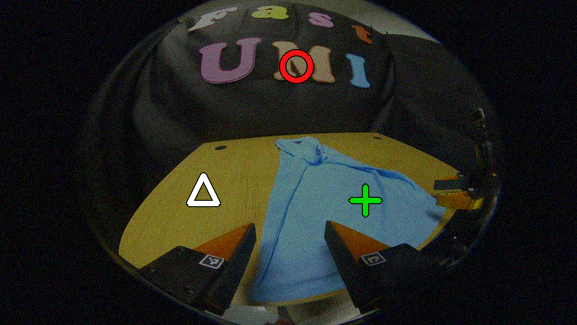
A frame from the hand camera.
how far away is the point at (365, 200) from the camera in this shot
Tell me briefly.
From the lens, the point at (365, 200) is about 25.3 cm away.
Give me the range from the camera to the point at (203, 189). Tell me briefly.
The camera sees the point at (203, 189) at a depth of 29.1 cm.
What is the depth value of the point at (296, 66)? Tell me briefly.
From the lens, the point at (296, 66) is about 56.3 cm away.
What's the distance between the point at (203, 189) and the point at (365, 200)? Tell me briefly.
From the point at (203, 189) to the point at (365, 200) it is 35.7 cm.
